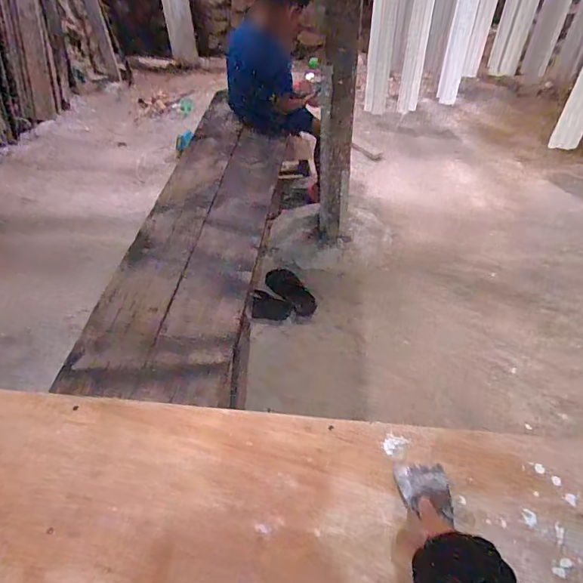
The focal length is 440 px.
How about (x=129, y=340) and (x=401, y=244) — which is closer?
(x=129, y=340)

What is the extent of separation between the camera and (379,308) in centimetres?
169.7

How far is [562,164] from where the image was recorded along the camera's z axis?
224.8cm

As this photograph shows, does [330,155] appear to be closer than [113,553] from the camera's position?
No

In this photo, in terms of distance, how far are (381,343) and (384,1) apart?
176.2 cm

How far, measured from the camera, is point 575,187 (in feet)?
7.40

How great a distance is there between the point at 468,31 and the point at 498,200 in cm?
99.0

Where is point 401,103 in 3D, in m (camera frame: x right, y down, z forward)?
(0.640, -1.094, 2.536)

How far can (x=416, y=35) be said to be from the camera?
2301 millimetres

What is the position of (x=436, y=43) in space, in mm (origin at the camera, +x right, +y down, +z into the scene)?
(769, -1312, 2301)

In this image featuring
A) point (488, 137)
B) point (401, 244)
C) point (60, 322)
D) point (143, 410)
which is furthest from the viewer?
point (488, 137)

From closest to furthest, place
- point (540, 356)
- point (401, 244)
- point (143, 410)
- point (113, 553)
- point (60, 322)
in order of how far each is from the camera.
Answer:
point (113, 553), point (143, 410), point (540, 356), point (401, 244), point (60, 322)

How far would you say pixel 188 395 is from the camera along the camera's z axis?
35.58 inches

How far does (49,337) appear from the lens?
6.764 feet

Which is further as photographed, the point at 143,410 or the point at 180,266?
the point at 180,266

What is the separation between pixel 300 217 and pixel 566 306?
3.669 feet

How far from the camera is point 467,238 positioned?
1.98 metres

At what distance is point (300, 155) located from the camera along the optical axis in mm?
2122

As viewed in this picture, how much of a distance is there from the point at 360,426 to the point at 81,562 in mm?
364

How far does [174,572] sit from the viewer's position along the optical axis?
484 mm

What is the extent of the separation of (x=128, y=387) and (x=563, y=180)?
2.36 metres

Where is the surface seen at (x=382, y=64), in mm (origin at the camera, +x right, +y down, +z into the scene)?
(505, -1259, 2413)

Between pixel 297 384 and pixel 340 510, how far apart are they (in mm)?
1049
